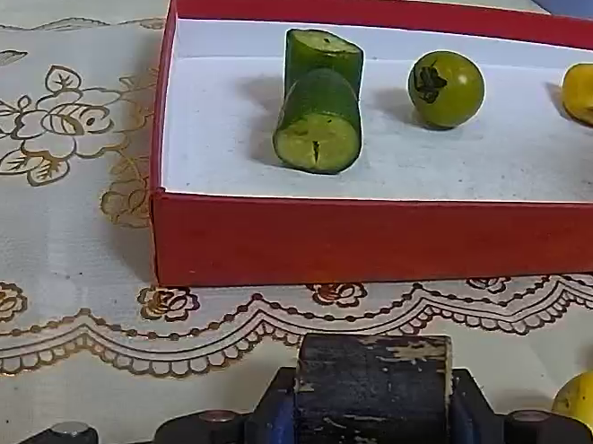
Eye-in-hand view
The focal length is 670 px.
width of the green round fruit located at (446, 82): 3.4 centimetres.
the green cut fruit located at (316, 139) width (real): 3.0 centimetres.
